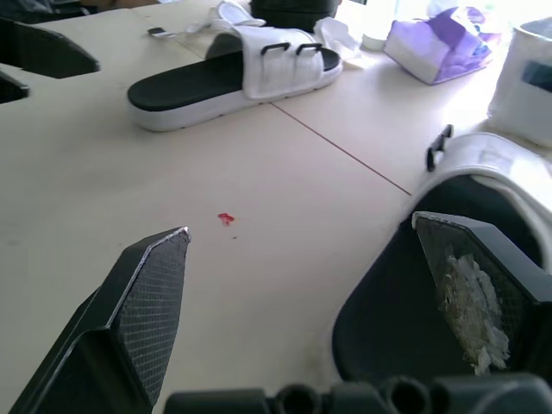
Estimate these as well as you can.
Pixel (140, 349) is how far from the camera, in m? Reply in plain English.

In this image, the depth of pixel (140, 349) is roughly 0.07 m.

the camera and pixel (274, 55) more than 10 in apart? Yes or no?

yes

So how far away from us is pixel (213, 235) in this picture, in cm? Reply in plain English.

The z-distance from the camera to pixel (213, 235) is 24 cm.

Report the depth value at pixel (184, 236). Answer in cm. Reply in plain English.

Measured from the camera, pixel (184, 236) is 10 cm away.

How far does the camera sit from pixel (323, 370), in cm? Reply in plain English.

Pixel (323, 370) sits 17 cm from the camera.

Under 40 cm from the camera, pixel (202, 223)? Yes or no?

yes

